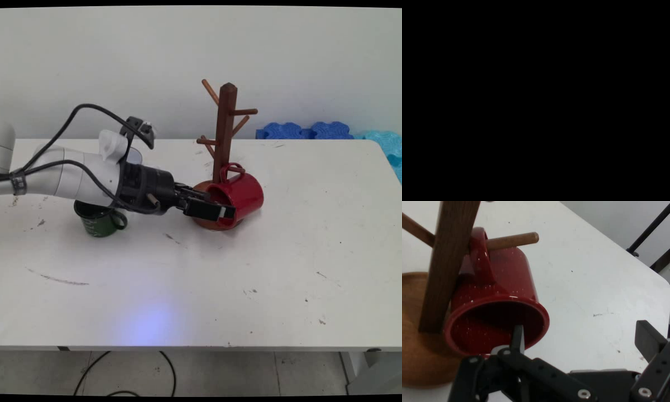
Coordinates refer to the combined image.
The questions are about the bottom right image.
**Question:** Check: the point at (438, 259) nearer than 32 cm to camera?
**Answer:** yep

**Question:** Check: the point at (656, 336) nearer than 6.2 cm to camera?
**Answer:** nope

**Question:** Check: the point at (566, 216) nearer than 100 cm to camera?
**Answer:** yep

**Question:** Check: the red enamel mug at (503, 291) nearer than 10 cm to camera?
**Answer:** nope

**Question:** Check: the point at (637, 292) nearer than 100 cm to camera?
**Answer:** yep

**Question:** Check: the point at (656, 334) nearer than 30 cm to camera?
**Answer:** yep

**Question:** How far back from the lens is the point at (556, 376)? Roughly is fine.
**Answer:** 11 cm

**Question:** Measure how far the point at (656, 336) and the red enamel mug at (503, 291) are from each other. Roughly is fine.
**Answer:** 12 cm

